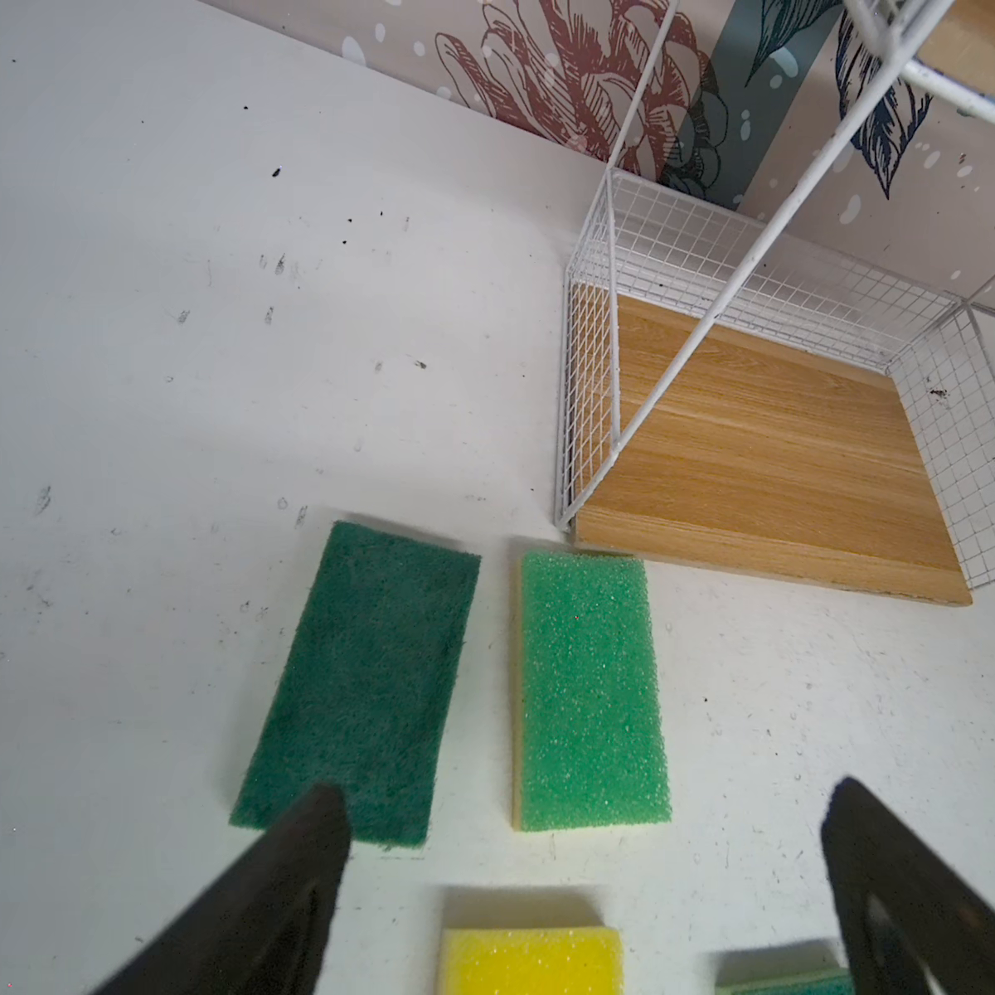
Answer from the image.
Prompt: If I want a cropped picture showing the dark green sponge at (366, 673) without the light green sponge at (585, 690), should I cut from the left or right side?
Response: Right

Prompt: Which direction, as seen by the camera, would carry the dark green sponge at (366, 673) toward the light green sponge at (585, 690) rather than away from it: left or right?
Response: Right

